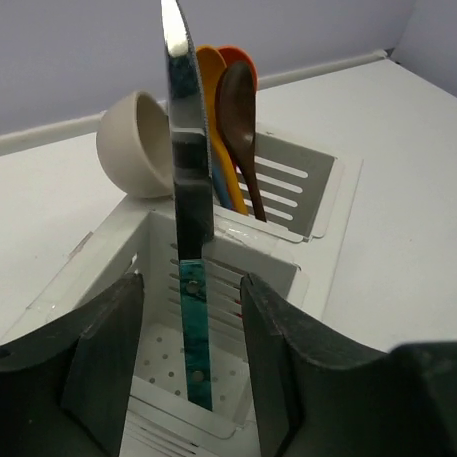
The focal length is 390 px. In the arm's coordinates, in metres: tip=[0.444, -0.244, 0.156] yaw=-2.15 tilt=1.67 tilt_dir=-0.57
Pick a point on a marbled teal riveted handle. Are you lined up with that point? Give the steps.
Marbled teal riveted handle: pixel (191, 269)
Where the gripper would land if lowered straight down: (190, 287)
Offset right in the image ≈ 0.000 m
Offset up in the image ≈ 0.006 m
Image right, in the arm's axes = (cos(yaw), sin(yaw)) = (cos(-2.15), sin(-2.15)) = (-0.547, -0.837)
Image up, in the arm's axes = (-sin(yaw), cos(yaw)) = (0.837, -0.547)
Move = offset right * image right + offset up * image up = 0.000 * (-0.547, -0.837) + 0.006 * (0.837, -0.547) = (0.005, -0.003) m
Target = tip + move = (0.444, -0.244) + (0.005, -0.003) = (0.449, -0.247) m
Distance to move = sqrt(0.005^2 + (-0.003)^2) = 0.006 m
Lined up (within 0.02 m)? 0.006 < 0.02, so yes
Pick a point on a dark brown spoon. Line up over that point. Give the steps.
Dark brown spoon: pixel (236, 89)
Where the gripper would land if lowered straight down: (190, 287)
Offset right in the image ≈ 0.020 m
Offset up in the image ≈ 0.114 m
Image right, in the arm's axes = (cos(yaw), sin(yaw)) = (cos(-2.15), sin(-2.15)) = (-0.547, -0.837)
Image up, in the arm's axes = (-sin(yaw), cos(yaw)) = (0.837, -0.547)
Move = offset right * image right + offset up * image up = 0.020 * (-0.547, -0.837) + 0.114 * (0.837, -0.547) = (0.084, -0.079) m
Target = tip + move = (0.444, -0.244) + (0.084, -0.079) = (0.528, -0.323) m
Distance to move = sqrt(0.084^2 + (-0.079)^2) = 0.115 m
Already lined up (within 0.02 m)? 0.115 >= 0.02, so no
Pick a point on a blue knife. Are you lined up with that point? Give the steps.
Blue knife: pixel (187, 112)
Where the gripper would land if lowered straight down: (190, 287)
Offset right in the image ≈ -0.006 m
Offset up in the image ≈ 0.032 m
Image right, in the arm's axes = (cos(yaw), sin(yaw)) = (cos(-2.15), sin(-2.15)) = (-0.547, -0.837)
Image up, in the arm's axes = (-sin(yaw), cos(yaw)) = (0.837, -0.547)
Move = offset right * image right + offset up * image up = -0.006 * (-0.547, -0.837) + 0.032 * (0.837, -0.547) = (0.030, -0.012) m
Target = tip + move = (0.444, -0.244) + (0.030, -0.012) = (0.474, -0.256) m
Distance to move = sqrt(0.030^2 + (-0.012)^2) = 0.032 m
Lined up (within 0.02 m)? 0.032 >= 0.02, so no
